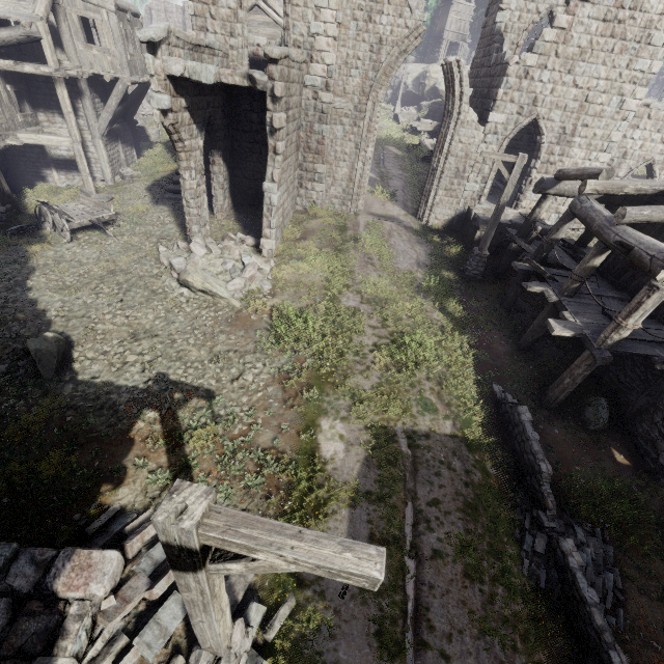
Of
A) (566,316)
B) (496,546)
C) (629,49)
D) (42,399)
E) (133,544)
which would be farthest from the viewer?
(629,49)

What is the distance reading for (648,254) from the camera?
23.4ft

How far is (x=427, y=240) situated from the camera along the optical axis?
16.1m

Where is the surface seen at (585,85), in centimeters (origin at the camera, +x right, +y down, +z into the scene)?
(1070, -1040, 1401)

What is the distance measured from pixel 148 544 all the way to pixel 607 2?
2221 cm

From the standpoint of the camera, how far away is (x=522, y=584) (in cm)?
613

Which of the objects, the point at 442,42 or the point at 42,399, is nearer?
the point at 42,399

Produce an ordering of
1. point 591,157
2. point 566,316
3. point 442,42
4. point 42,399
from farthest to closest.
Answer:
point 442,42, point 591,157, point 566,316, point 42,399

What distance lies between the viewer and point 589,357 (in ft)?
27.0

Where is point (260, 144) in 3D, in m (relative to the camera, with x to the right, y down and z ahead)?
(-3.39, -8.94, 15.84)

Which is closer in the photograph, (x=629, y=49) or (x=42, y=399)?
(x=42, y=399)

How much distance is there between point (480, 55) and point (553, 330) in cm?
1677

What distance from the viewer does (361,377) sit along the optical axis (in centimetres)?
944

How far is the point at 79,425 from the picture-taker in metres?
7.57

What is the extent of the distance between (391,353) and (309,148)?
36.8ft

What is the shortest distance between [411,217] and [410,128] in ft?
70.5

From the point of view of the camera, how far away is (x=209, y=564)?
2557mm

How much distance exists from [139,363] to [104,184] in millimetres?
15880

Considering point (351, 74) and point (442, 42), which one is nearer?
point (351, 74)

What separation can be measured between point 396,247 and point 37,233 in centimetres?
1559

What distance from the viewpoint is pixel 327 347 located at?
33.3 ft

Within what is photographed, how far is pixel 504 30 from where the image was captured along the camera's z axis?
679 inches

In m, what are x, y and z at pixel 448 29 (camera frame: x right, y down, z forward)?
(15.15, -39.26, 43.09)
